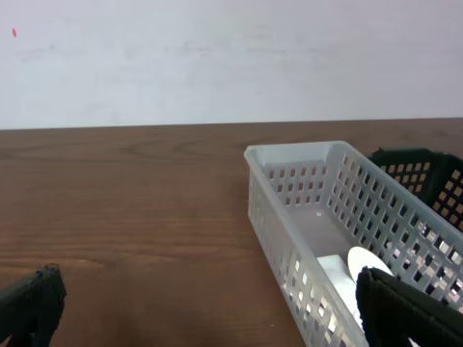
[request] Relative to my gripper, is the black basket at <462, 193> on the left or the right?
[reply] right
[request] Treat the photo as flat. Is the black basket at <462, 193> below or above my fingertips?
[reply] above
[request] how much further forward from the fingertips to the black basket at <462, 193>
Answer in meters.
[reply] 0.224
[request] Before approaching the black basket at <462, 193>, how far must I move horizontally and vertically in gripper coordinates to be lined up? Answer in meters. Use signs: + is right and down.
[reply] [0.279, 0.096]
